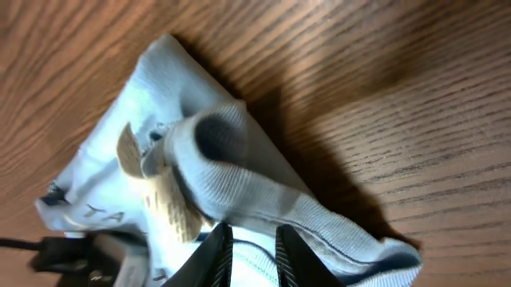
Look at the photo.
Q: Determine the left-right offset of the cloth seen at <178, 100> from the fingertips.
A) left 33 mm
B) right 33 mm
A: A) left 33 mm
Q: What vertical offset, in the gripper frame, lies between the cloth seen at <178, 100> and the gripper's approach axis?
A) up 41 mm
B) down 41 mm
A: A) up 41 mm
Q: Along the approach vector, what's the offset from the TCP to the cloth seen at <178, 100>?
A) 65 mm
B) 38 mm
C) 111 mm
D) 22 mm
A: B) 38 mm
